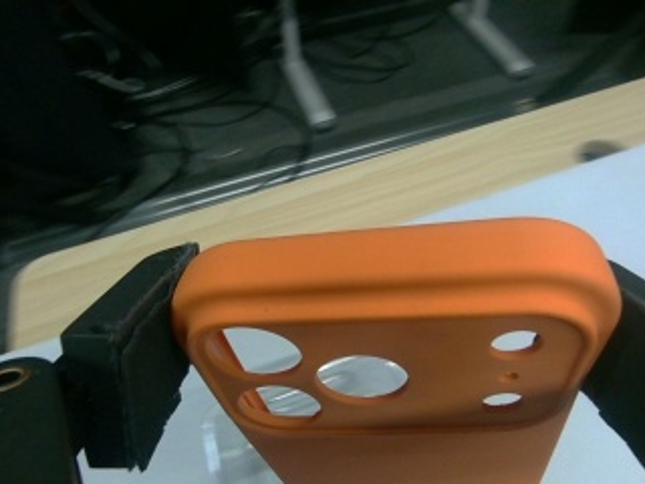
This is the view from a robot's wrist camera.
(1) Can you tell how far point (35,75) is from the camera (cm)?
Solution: around 101.9 centimetres
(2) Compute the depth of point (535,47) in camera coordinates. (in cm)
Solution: around 158.1 centimetres
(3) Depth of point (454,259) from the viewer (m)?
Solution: around 0.064 metres
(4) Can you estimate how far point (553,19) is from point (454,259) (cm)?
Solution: around 202.3 centimetres
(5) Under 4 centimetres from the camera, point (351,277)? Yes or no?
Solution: no
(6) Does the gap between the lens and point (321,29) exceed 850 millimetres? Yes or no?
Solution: yes
